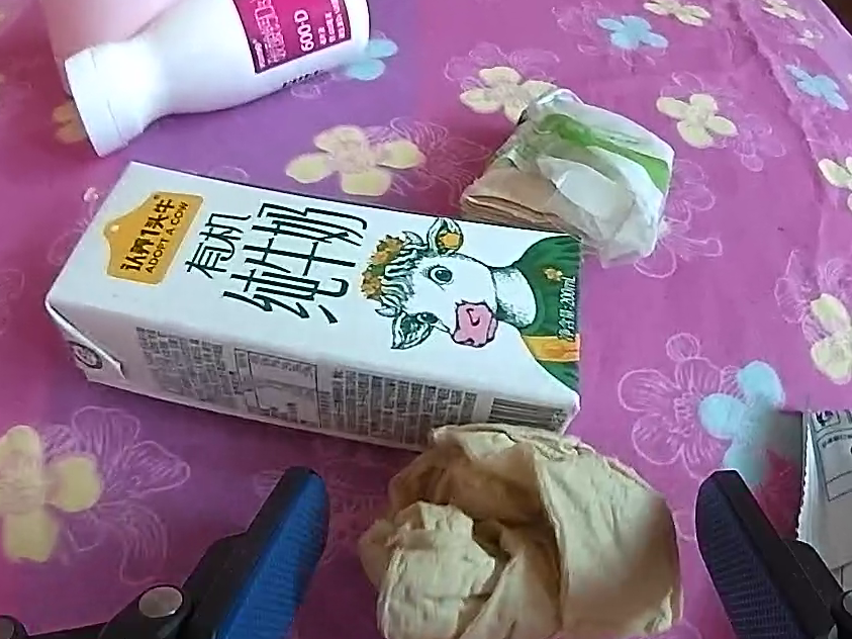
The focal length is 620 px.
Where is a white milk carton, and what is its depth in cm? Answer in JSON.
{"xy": [319, 310], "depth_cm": 11.9}
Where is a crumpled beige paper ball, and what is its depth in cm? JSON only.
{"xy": [522, 548], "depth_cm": 9.9}
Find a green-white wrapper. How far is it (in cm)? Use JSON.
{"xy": [582, 174], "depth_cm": 15.9}
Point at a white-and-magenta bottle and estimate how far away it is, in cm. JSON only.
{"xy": [228, 48], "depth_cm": 17.7}
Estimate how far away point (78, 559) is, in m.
0.112
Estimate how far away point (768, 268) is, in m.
0.206
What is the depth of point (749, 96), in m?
0.276
